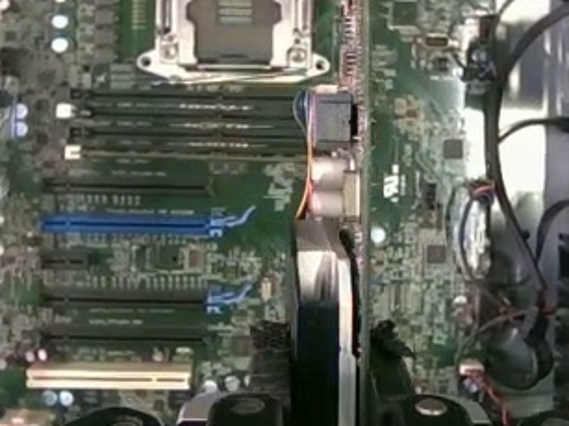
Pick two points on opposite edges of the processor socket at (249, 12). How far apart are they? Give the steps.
Real size ~ 8.2 cm
Edges: (156, 12), (310, 12)
Apparent size = 310 - 156 = 154 px
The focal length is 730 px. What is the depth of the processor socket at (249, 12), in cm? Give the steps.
Distance = focal length * real size / apparent size = 730 * 8.2 / 154 = 38.9 cm
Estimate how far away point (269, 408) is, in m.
0.107
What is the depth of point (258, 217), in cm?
39.8
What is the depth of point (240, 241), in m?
0.398
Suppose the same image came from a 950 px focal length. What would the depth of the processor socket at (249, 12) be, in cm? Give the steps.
Distance = focal length * real size / apparent size = 950 * 8.2 / 154 = 50.6 cm
